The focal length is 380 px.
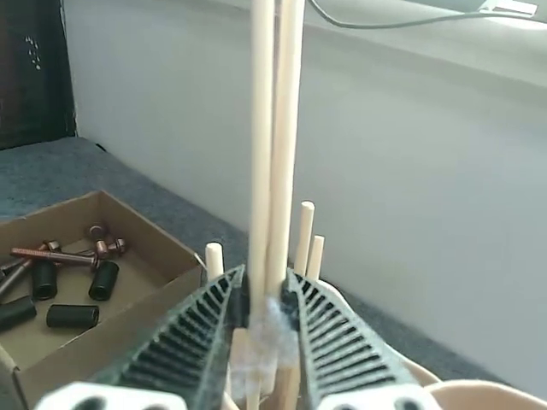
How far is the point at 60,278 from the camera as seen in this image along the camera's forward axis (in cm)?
35.4

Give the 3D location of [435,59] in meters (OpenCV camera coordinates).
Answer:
(0.112, -0.108, 0.286)

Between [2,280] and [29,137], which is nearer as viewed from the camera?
[2,280]

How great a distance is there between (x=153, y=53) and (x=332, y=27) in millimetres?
251

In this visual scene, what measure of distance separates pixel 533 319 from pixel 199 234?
0.337 m

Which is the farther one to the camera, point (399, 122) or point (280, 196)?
point (399, 122)

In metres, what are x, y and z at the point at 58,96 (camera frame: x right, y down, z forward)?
(-0.331, -0.160, 0.568)

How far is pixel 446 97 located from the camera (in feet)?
0.956

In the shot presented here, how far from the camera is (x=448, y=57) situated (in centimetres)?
25.6

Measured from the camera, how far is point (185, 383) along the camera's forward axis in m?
0.080

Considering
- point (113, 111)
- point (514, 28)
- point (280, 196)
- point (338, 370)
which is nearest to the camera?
point (338, 370)

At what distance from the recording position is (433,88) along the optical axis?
294 mm

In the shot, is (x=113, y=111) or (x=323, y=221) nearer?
(x=323, y=221)

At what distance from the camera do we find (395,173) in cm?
33.6

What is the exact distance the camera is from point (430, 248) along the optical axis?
34.3 cm

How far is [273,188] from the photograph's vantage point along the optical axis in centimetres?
10.9

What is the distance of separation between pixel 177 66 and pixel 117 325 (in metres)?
0.295

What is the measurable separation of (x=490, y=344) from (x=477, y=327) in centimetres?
1.8

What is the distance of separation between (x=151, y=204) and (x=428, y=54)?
361 millimetres

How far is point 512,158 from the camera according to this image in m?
0.281

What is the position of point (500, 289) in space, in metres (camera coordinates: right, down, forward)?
(0.179, 0.070, 0.319)

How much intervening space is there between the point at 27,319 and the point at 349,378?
12.72 inches

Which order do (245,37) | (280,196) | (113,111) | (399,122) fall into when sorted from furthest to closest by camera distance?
(113,111)
(245,37)
(399,122)
(280,196)
